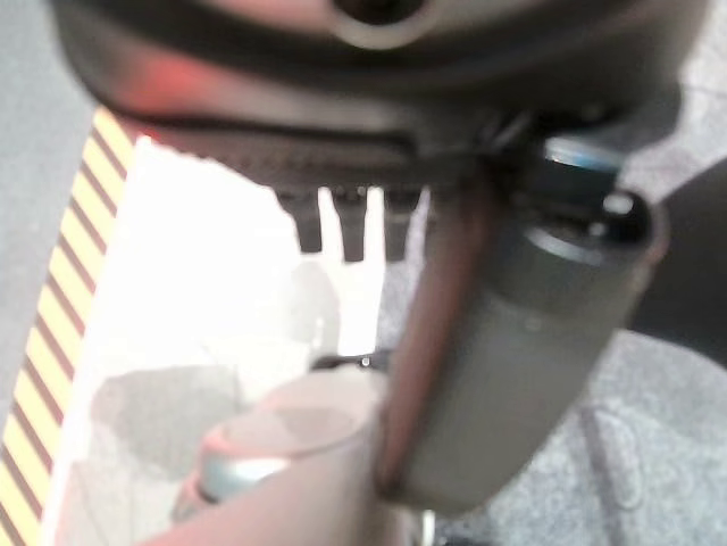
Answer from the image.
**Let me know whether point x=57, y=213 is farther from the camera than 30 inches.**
No.

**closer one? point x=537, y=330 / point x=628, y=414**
point x=537, y=330

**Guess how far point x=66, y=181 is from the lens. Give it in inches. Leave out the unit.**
19.1

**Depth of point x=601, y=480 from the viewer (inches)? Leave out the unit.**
17.8

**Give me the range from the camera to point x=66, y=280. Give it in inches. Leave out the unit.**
18.2

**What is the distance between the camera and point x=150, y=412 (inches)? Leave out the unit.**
17.4

